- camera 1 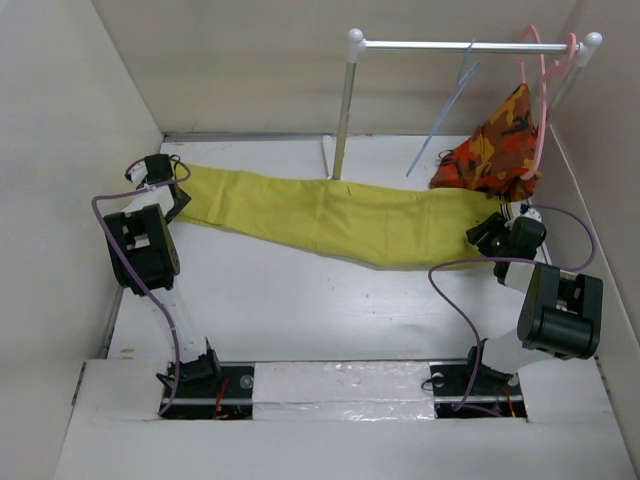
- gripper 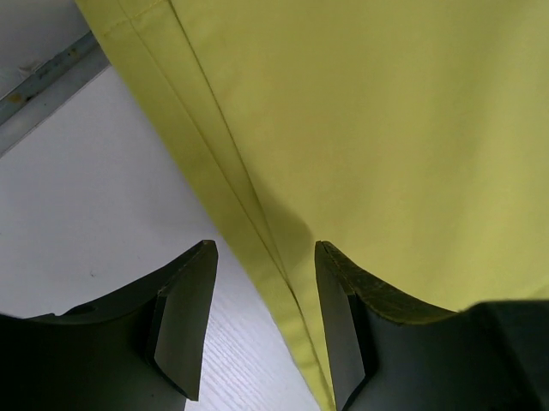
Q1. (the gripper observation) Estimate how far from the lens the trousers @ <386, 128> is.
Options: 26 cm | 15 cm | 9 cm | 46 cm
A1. 15 cm

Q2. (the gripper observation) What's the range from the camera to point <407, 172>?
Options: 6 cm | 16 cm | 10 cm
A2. 16 cm

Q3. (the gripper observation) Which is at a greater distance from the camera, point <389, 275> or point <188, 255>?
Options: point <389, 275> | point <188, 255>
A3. point <389, 275>

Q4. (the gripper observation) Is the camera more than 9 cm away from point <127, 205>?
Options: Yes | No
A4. Yes

